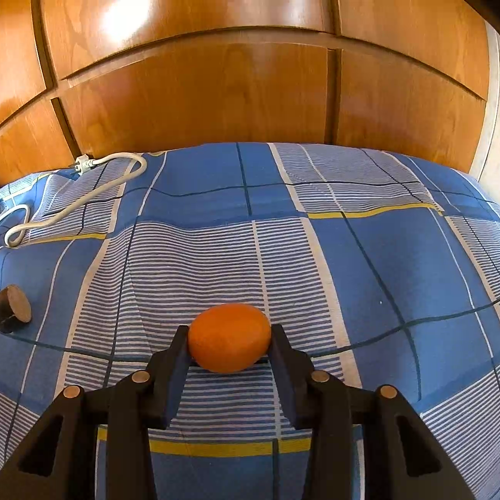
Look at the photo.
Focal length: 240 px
If a grasp were aimed at the exact centre of this view, on which side of the gripper would the cloth at (389,269) be, right or left? -> right
Would pulling the cloth at (389,269) to the left bring it closer to the centre of the photo? -> yes
